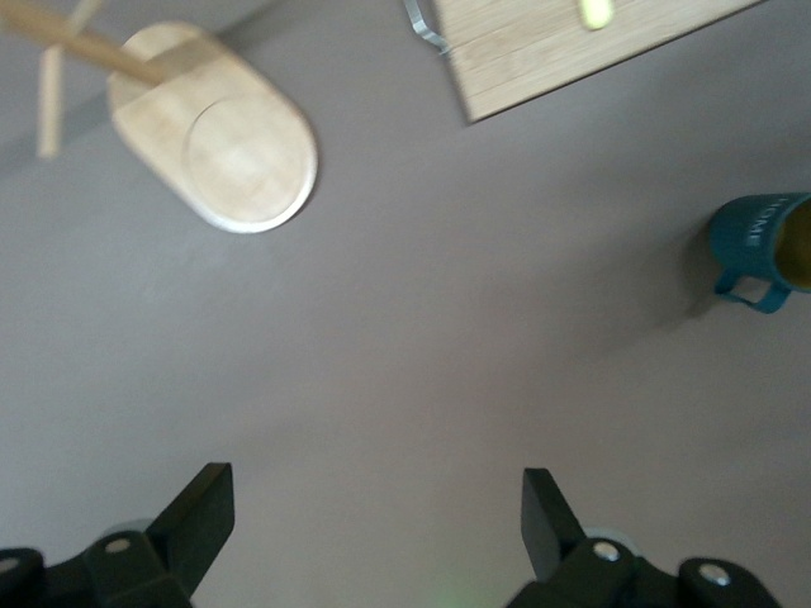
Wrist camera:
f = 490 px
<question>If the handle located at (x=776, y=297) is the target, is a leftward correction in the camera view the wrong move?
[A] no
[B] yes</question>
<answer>B</answer>
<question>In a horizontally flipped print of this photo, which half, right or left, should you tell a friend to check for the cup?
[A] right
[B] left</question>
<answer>B</answer>
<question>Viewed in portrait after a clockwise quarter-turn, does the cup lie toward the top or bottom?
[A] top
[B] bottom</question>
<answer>B</answer>
